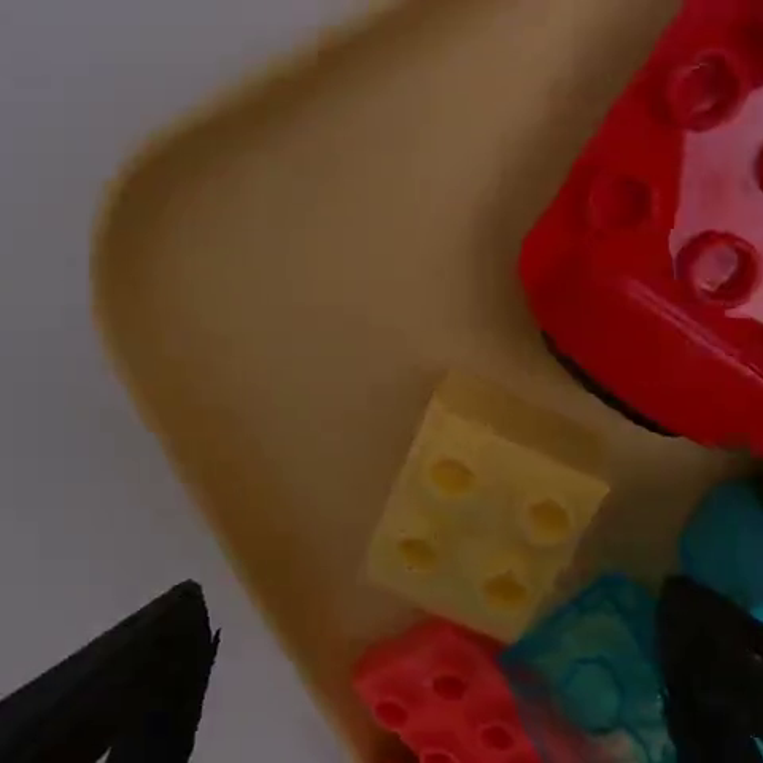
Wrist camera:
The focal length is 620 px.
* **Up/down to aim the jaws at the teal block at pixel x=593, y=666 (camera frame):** down
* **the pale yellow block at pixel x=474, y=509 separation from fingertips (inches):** 0.8
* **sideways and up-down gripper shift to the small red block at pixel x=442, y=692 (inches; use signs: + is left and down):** -0.1, 1.8
